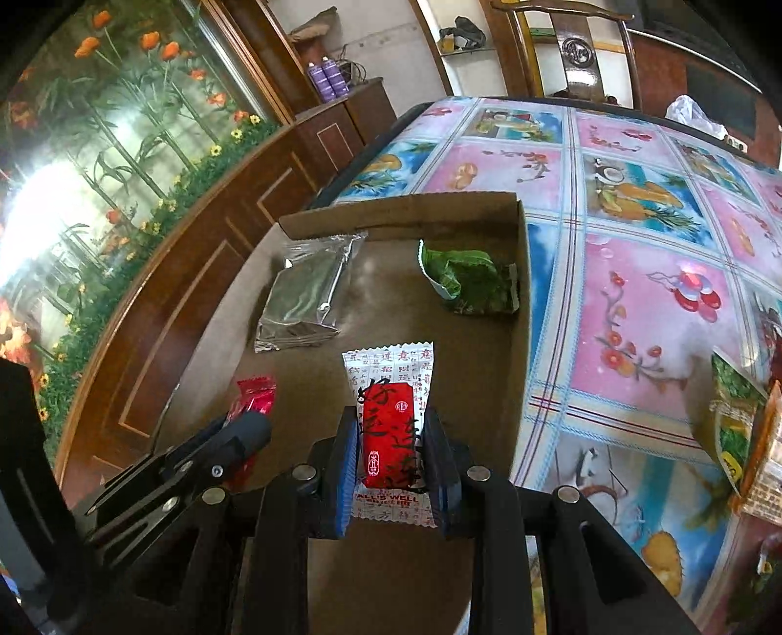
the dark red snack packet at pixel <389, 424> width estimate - 1.9 centimetres
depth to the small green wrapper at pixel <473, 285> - 15.5 centimetres
